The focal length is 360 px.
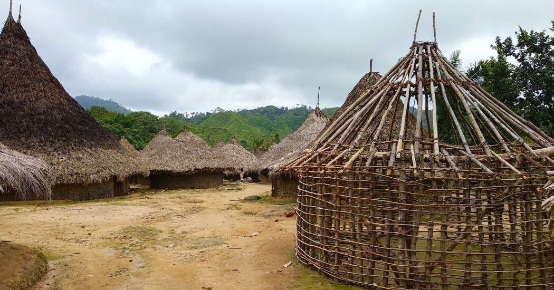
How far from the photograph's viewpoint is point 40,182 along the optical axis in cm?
778

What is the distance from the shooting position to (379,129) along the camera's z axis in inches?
234

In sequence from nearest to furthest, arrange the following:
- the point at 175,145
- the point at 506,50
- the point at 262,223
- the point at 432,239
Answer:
the point at 432,239
the point at 262,223
the point at 506,50
the point at 175,145

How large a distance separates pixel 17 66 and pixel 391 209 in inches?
657

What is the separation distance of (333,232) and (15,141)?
44.8ft

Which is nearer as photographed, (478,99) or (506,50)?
(478,99)

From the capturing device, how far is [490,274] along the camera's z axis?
5.54m

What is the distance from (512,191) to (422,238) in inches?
53.4

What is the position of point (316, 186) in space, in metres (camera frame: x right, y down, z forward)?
(0.66, 0.69, 6.03)

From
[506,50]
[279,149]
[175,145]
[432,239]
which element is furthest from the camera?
[175,145]

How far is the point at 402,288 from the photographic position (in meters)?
4.68

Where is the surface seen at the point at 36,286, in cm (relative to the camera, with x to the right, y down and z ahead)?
(-344, 202, 520)

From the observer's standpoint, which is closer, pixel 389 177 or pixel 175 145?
pixel 389 177

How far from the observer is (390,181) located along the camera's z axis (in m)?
4.97

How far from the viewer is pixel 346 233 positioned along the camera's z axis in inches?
203

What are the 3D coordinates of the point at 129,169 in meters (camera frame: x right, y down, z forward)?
(-6.69, 1.11, 16.45)

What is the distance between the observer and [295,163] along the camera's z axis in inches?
259

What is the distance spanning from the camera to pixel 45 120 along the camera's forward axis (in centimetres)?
1483

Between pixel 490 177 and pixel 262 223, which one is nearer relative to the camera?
pixel 490 177

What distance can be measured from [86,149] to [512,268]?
15.2 m

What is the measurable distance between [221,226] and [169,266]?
11.2ft

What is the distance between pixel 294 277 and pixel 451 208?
8.52ft

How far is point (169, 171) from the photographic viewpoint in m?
20.4
